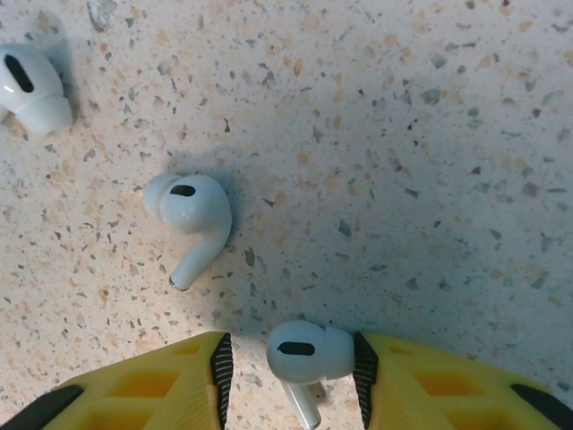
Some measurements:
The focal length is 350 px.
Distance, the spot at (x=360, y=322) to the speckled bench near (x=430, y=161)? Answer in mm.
Straight line: 44 millimetres.

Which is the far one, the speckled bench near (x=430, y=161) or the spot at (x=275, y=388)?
The spot at (x=275, y=388) is the farther one.

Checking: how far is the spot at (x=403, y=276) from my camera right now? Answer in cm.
Roughly 8.6 centimetres.

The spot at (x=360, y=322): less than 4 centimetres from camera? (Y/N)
N

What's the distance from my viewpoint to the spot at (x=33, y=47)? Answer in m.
Looks like 0.095 metres.

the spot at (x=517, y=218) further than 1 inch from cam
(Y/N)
Y

